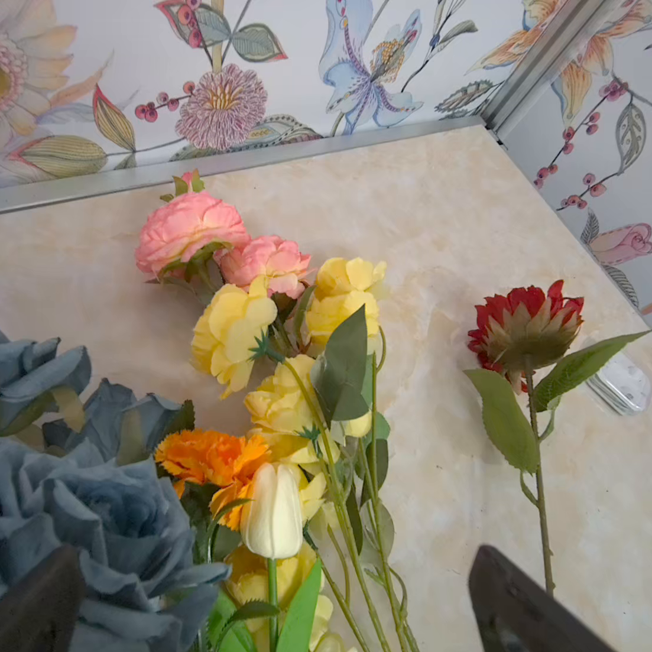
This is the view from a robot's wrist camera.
> A robot reported the red bloom seen at [528, 323] as the more distant object compared with the orange bloom seen at [201, 456]. Was that report accurate?
Yes
> A vertical line starts at the photo's centre and slides sideways. To cross the orange bloom seen at [201, 456] before reaching a side edge, which way should it slide, left or right?
Left
> If a depth map placed the orange bloom seen at [201, 456] at the distance where the red bloom seen at [528, 323] really is, would the mapped distance for the orange bloom seen at [201, 456] be too high or too low?
Too high
> Is it false or true that the orange bloom seen at [201, 456] lies on the side of the red bloom seen at [528, 323] opposite the left?
False
